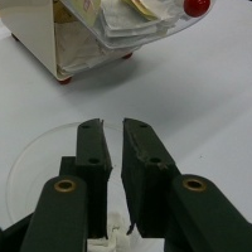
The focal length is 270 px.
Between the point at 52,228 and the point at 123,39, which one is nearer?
the point at 52,228

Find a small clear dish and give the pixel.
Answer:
(32, 165)

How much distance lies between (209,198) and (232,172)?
193mm

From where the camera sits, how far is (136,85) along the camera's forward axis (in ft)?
1.042

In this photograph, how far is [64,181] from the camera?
0.232 feet

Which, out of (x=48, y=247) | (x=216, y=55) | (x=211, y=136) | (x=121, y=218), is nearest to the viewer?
(x=48, y=247)

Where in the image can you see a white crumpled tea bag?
(110, 238)

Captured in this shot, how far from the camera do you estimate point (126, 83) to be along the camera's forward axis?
12.55 inches

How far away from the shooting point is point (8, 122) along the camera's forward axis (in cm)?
26.0

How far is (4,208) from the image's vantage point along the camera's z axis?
0.656 feet

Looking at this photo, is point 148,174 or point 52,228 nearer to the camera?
point 52,228

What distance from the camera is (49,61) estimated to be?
281mm

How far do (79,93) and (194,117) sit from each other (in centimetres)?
12.3

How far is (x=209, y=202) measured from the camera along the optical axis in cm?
6.7

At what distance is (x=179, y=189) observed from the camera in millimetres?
71

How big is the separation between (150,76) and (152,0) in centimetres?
13.5

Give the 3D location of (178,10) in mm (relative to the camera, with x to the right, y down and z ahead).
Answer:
(38, -86, 208)

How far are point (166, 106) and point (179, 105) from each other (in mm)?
14

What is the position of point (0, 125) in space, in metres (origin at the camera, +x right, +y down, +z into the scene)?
(-0.124, -0.001, 0.257)
